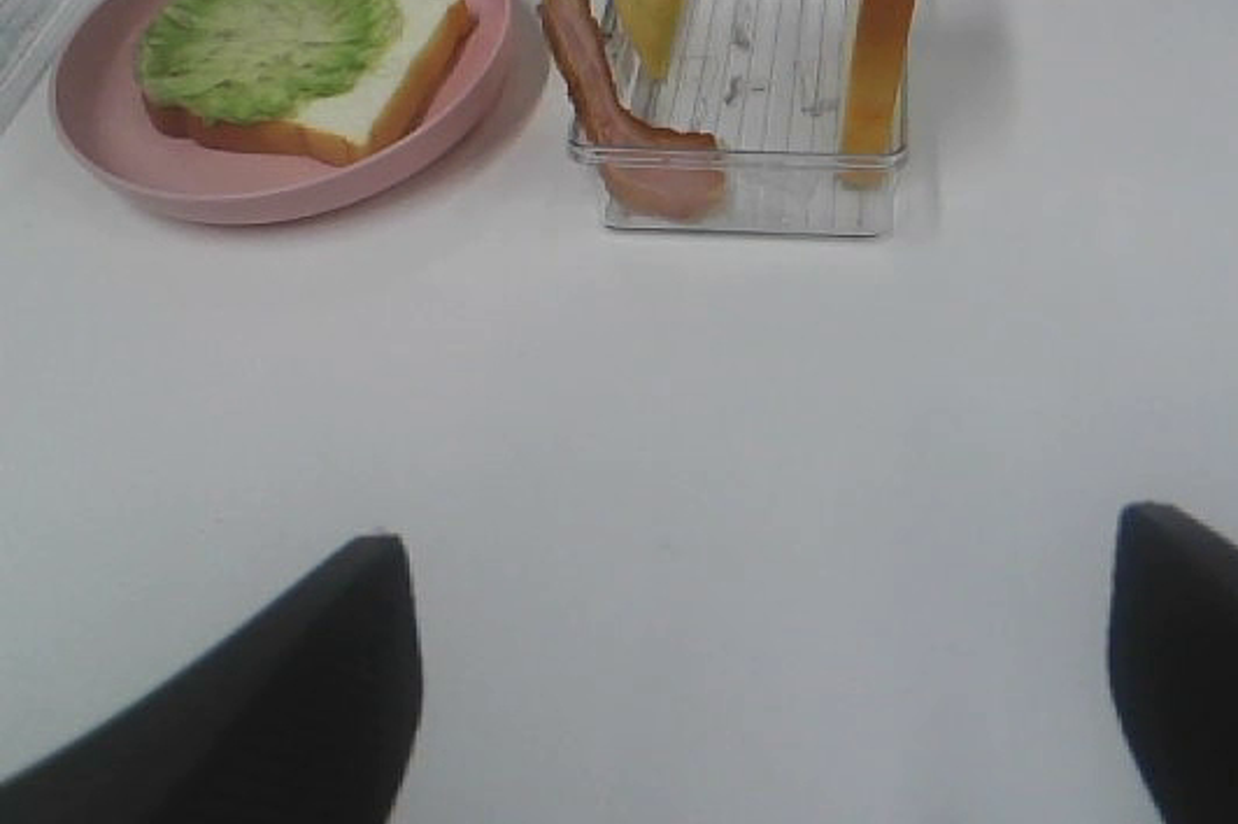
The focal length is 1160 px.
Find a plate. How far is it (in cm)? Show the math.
Position in the image: (182, 178)
Opposite edges: (56, 125), (509, 11)
Apparent size = √((509 - 56)² + (125 - 11)²) = 467 px
Physical size ≈ 19.9 cm
Depth = focal length × physical size / apparent size = 1160 × 19.9 / 467 = 49.4 cm
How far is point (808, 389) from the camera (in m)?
0.43
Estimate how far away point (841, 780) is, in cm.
33.7
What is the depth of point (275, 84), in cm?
51.3
